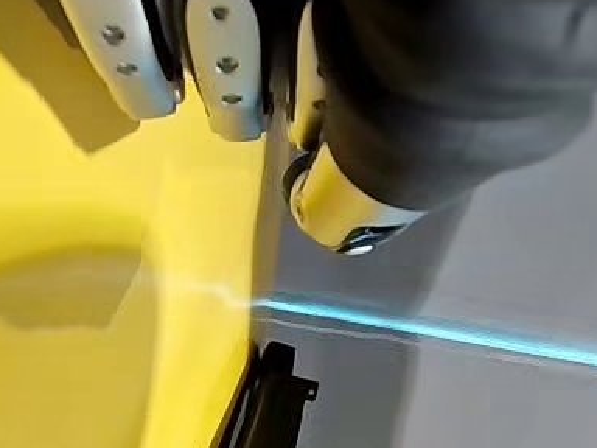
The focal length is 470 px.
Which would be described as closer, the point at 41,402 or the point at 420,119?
the point at 420,119

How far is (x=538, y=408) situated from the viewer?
839 millimetres

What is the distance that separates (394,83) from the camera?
0.07 meters

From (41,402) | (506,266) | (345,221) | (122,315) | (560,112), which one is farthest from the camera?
(506,266)

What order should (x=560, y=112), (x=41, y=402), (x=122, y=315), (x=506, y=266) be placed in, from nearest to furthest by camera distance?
(x=560, y=112) → (x=41, y=402) → (x=122, y=315) → (x=506, y=266)

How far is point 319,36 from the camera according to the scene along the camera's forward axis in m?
0.07

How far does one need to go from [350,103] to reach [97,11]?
5.1 cm

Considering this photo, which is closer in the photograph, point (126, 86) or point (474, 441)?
point (126, 86)

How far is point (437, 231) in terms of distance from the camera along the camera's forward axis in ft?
2.45

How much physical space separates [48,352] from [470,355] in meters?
0.81

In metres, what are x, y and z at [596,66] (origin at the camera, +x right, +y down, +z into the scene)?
(0.039, -0.021, 0.060)

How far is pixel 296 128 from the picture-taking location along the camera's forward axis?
9.7cm

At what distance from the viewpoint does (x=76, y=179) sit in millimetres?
126

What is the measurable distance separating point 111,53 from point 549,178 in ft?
2.40

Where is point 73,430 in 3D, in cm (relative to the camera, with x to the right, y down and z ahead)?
(-6.7, 6.1, 14.3)

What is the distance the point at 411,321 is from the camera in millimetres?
811

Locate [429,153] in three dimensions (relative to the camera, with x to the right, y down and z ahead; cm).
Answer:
(2.1, -1.1, 7.3)

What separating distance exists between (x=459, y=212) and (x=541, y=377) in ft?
1.12

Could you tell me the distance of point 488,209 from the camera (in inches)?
28.43

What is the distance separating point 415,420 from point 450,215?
40.4cm

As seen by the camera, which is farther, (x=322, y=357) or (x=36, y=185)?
(x=322, y=357)

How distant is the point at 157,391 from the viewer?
201 mm
